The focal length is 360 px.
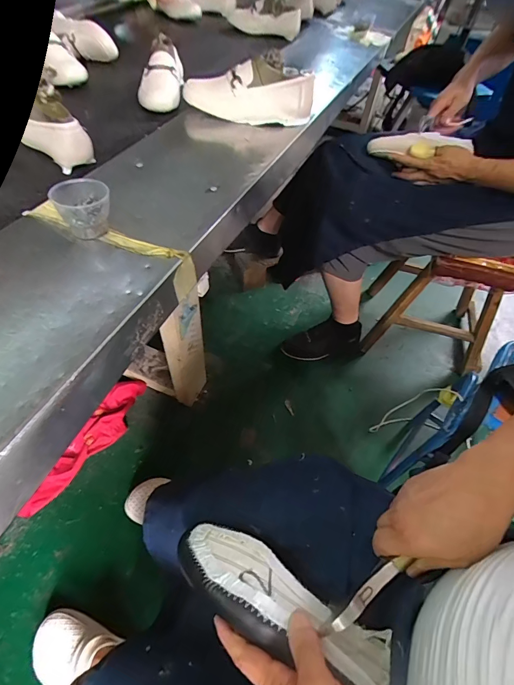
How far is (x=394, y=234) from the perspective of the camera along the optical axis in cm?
82.7

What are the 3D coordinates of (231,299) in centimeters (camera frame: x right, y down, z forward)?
(-9.4, -15.8, 133.0)

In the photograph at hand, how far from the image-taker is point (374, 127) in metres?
2.201

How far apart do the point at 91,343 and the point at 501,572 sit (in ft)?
1.276

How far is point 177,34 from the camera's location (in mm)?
1309

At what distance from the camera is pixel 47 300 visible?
0.385 metres

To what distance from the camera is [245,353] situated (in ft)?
3.926

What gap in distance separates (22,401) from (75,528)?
2.352ft

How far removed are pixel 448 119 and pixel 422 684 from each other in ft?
3.347

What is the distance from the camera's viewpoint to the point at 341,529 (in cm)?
40.5

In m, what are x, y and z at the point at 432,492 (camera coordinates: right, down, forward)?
(0.156, 0.134, 0.323)

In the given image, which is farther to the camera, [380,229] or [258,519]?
[380,229]

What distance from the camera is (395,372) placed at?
1.209 metres

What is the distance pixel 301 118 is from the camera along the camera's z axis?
69.1 cm

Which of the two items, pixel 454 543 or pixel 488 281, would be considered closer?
pixel 454 543

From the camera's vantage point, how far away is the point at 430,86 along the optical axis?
3.537 feet

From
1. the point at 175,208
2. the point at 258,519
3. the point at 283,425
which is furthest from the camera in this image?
the point at 283,425

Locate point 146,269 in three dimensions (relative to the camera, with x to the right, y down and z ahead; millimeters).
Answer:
(-127, -84, 417)

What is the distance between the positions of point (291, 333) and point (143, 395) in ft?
1.737

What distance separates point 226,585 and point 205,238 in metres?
0.383

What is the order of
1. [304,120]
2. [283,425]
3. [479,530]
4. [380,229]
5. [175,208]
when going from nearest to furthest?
[479,530], [175,208], [304,120], [380,229], [283,425]

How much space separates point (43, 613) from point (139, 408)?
1.612 ft

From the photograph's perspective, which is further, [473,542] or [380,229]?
[380,229]
